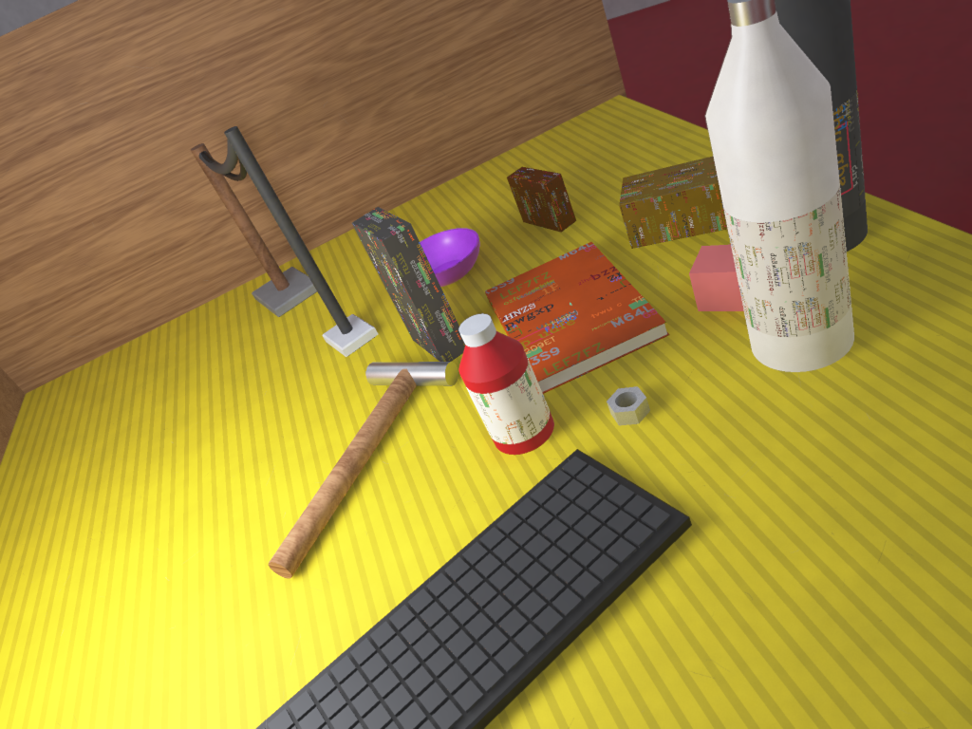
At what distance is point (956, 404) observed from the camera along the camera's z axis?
0.587 meters

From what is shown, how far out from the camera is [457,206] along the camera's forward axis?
1.209 meters

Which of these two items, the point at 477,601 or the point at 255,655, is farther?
the point at 255,655

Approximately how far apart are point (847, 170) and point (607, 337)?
10.82 inches

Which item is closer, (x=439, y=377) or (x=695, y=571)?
(x=695, y=571)

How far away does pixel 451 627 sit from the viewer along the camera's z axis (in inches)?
22.57

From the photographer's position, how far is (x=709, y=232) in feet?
2.925

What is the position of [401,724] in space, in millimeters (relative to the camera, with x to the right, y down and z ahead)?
(-58, 248, 526)

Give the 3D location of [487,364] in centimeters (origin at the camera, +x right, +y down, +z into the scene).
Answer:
(0.1, 0.0, 66.4)

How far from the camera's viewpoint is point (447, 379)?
0.829 metres

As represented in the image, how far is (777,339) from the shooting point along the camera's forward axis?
65.9 cm

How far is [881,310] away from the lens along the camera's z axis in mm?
694

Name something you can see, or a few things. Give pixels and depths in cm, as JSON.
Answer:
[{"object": "box", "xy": [542, 198], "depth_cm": 100.5}]

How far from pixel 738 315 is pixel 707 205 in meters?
0.173

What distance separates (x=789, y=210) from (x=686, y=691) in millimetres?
352

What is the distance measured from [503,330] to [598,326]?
0.132 metres

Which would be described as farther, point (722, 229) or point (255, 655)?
point (722, 229)

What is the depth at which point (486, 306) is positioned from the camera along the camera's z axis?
0.945 meters
